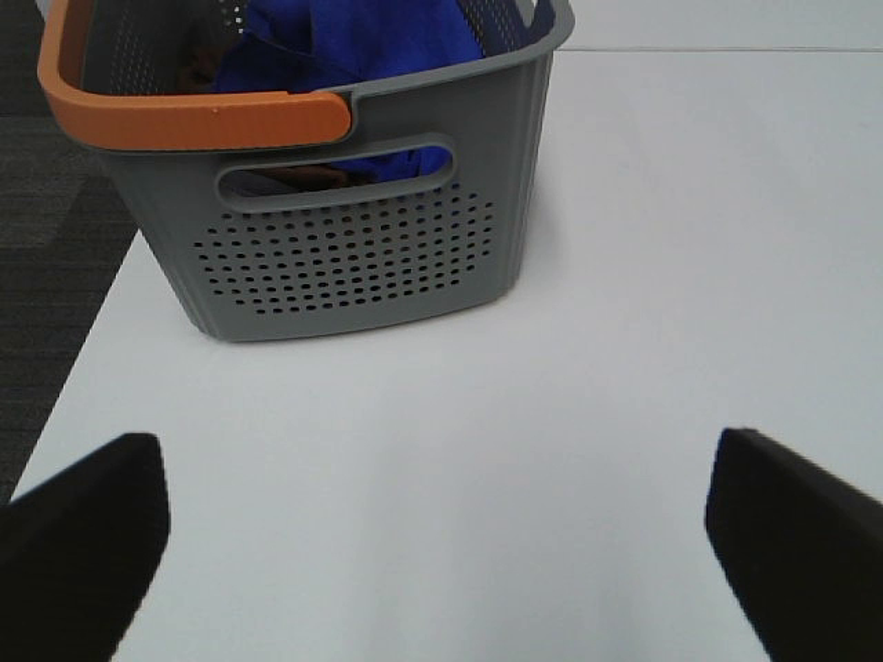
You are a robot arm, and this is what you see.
What's the hand-relative offset to the orange handle near column 181, row 116?
Options: right by 11.1 centimetres / up by 4.1 centimetres / forward by 21.4 centimetres | left by 11.1 centimetres / up by 4.1 centimetres / forward by 21.4 centimetres | left by 11.1 centimetres / down by 4.1 centimetres / forward by 21.4 centimetres | right by 11.1 centimetres / down by 4.1 centimetres / forward by 21.4 centimetres
Answer:
left by 11.1 centimetres / up by 4.1 centimetres / forward by 21.4 centimetres
The grey perforated basket near column 345, row 257 left of the gripper?
Options: Yes | No
Answer:
Yes
In the approach direction, what's the distance between the fingertips and the grey perforated basket near column 345, row 257?
Options: 14.5 centimetres | 28.1 centimetres
Answer:
28.1 centimetres
